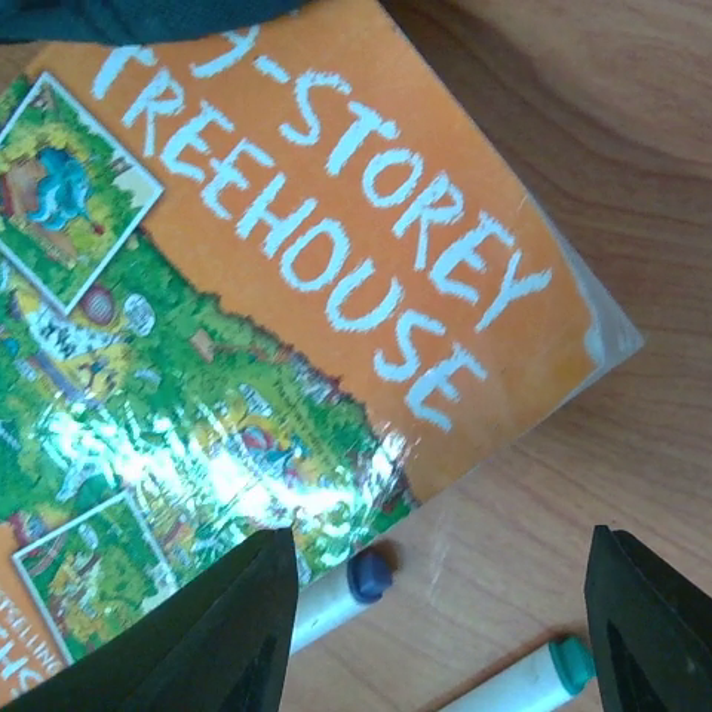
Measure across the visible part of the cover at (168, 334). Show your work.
Real span ≈ 12.7 cm
Edge pixels: (0, 99), (333, 565)
Span in pixels = √((333 − 0)² + (565 − 99)²) = 573 px
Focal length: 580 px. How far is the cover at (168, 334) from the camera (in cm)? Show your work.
Distance = focal length × real span / span in pixels = 580 × 12.7 / 573 = 12.9 cm
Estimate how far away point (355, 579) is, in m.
0.146
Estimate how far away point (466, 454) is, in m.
0.110
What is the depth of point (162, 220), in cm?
12.3
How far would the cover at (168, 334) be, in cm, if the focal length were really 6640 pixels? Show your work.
Distance = focal length × real span / span in pixels = 6640 × 12.7 / 573 = 147.2 cm
